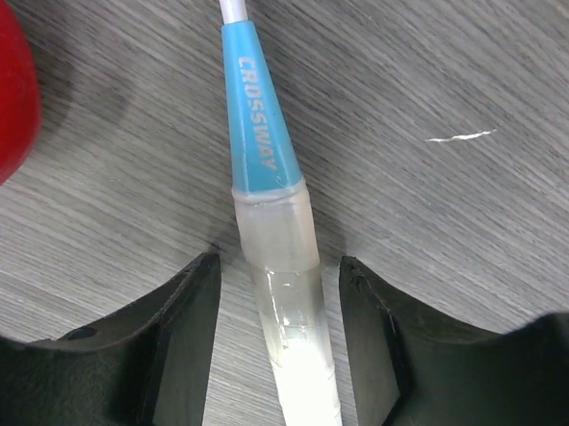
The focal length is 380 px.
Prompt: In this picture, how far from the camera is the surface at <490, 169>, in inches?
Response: Roughly 5.6 in.

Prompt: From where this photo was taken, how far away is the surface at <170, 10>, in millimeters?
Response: Roughly 117 mm.

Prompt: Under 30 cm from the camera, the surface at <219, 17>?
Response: Yep.

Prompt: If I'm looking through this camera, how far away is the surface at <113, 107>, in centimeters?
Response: Roughly 12.7 cm.

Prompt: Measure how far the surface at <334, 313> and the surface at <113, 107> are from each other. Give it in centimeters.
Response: Roughly 11.8 cm.

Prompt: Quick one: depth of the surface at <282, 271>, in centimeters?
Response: Roughly 12.6 cm.

